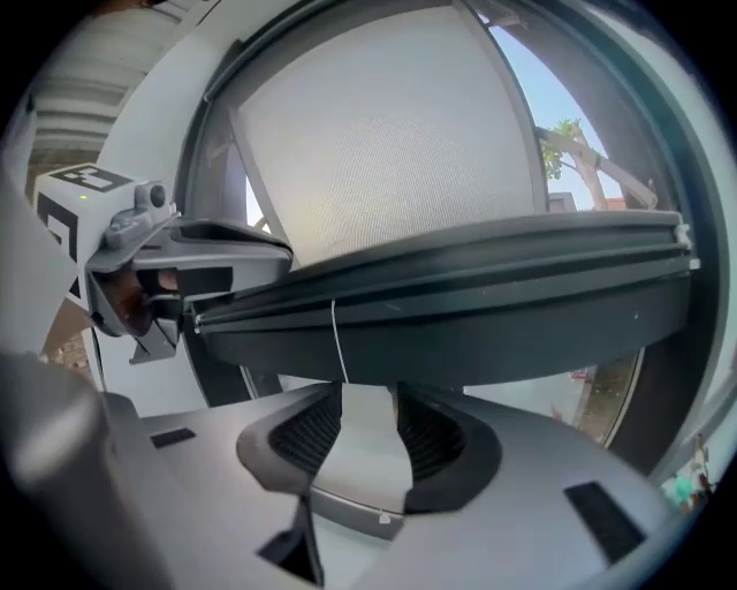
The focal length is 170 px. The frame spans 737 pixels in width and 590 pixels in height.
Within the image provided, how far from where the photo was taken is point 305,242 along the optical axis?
0.55 metres

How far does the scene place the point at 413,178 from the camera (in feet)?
1.22

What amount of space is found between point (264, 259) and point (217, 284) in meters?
0.03

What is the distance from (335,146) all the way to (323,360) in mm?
509

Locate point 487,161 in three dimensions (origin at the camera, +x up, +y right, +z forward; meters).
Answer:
(0.316, 0.282, 0.300)

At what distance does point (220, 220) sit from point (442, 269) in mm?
167

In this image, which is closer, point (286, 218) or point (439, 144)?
point (439, 144)

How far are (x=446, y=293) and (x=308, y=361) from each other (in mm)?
167

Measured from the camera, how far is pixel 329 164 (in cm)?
40.5

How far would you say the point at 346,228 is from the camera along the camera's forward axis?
19.12 inches

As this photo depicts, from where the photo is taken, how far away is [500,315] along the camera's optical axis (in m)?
0.11

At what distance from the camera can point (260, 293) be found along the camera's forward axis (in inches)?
7.11

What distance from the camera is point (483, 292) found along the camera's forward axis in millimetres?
103

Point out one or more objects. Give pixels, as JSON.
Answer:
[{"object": "thin white cord", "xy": [336, 337]}]

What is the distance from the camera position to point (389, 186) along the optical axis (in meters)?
0.40

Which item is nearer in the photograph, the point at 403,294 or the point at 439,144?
the point at 403,294

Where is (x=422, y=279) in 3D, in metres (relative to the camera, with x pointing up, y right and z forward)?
(0.012, 0.038, 0.118)

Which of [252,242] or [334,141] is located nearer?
[252,242]
